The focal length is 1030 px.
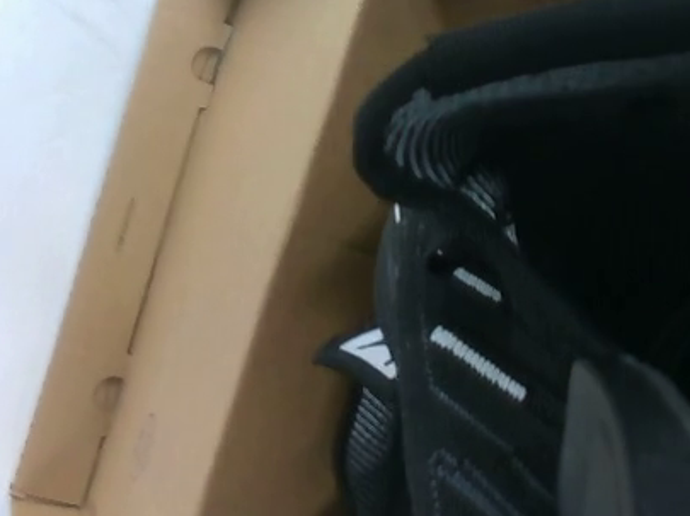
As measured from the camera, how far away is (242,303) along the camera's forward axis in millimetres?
396

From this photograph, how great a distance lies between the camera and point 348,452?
400 mm

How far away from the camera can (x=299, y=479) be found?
0.41 meters

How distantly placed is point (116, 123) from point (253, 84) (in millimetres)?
114

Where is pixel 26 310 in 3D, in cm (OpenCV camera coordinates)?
(-16.9, 2.8, 54.0)

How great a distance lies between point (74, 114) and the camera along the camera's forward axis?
53.8 centimetres

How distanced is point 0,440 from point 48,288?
84 mm

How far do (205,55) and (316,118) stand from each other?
20.5 cm

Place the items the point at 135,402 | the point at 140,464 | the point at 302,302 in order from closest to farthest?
the point at 302,302 < the point at 140,464 < the point at 135,402

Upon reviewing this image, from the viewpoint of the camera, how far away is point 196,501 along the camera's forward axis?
380 mm

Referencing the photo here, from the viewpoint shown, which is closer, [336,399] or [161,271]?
[336,399]

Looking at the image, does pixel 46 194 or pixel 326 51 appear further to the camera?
pixel 46 194

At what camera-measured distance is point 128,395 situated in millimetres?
536

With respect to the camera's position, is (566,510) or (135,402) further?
(135,402)

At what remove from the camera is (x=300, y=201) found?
1.236ft

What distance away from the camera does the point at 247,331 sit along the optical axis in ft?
1.25

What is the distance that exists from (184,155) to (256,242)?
18.0cm

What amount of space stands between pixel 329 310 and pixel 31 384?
0.23 metres

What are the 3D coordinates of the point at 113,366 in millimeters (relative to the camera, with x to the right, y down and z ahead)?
(-128, 61, 567)

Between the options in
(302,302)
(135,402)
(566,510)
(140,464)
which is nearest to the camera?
(566,510)

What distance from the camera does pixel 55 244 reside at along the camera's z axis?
0.55m

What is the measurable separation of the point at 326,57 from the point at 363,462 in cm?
15.5

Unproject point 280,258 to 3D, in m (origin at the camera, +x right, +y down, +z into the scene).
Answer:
(-0.024, 0.000, 0.377)
